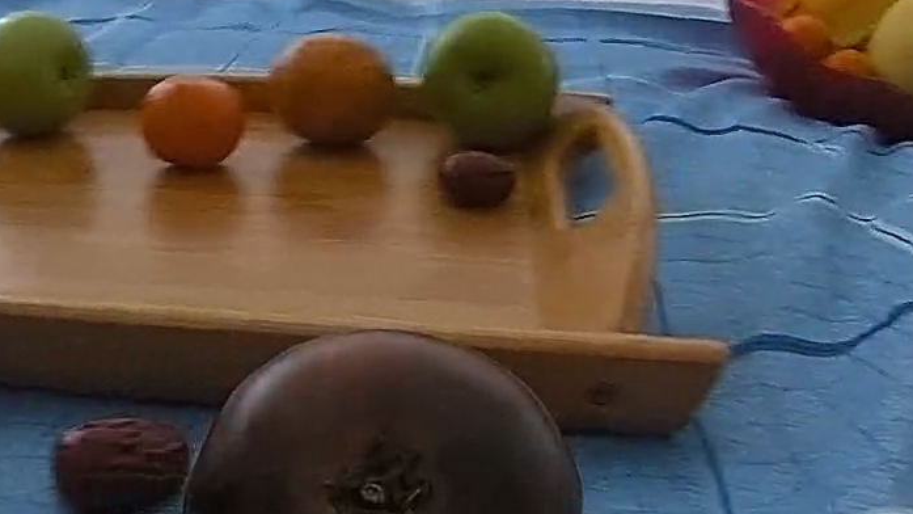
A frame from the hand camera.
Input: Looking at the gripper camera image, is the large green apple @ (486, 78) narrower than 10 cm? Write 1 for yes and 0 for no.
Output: 1
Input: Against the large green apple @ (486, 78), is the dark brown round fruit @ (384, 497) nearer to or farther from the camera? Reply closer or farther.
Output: closer
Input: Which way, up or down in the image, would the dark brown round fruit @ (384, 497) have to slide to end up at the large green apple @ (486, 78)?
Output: up
